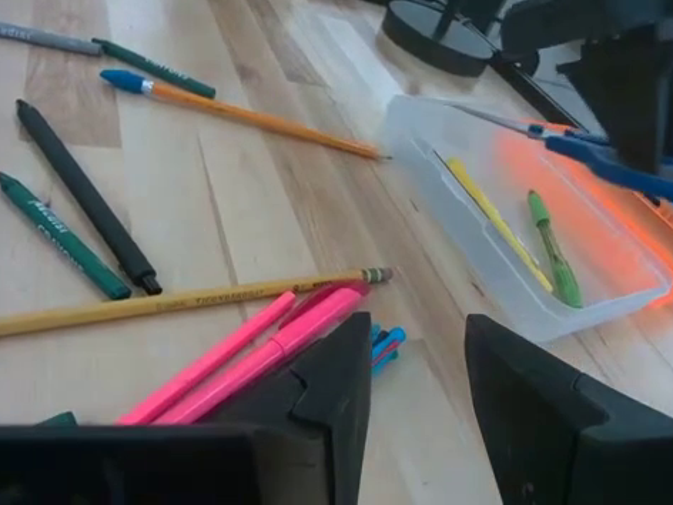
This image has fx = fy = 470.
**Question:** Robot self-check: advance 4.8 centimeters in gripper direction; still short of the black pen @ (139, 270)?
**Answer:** yes

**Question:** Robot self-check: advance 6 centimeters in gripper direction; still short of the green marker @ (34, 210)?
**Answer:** yes

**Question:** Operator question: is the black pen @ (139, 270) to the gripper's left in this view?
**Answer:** yes

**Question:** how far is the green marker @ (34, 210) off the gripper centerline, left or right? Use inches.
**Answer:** left 6.3 inches

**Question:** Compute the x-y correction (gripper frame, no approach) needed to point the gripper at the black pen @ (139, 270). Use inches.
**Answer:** left 4.4 inches; down 0.8 inches

